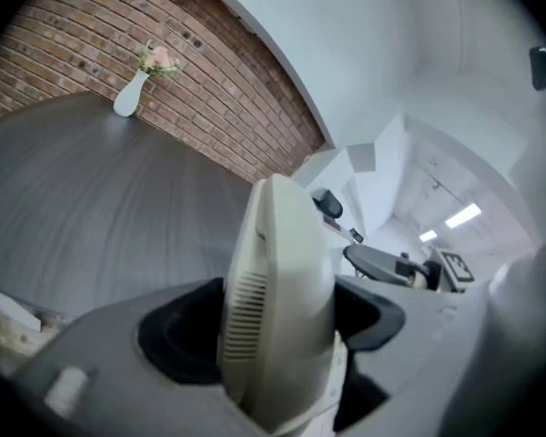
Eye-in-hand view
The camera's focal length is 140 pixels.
camera distance difference the spot at 351,195 vs the spot at 328,169 (cm)	100.0
estimated depth of the spot at 151,178 (cm)	32.7
deeper object, the spot at 180,204 vs the spot at 198,197	spot at 198,197
more remote of the spot at 154,268 and the spot at 397,202	spot at 397,202
est. distance the spot at 198,197 to the spot at 397,202 (cm)	534.0
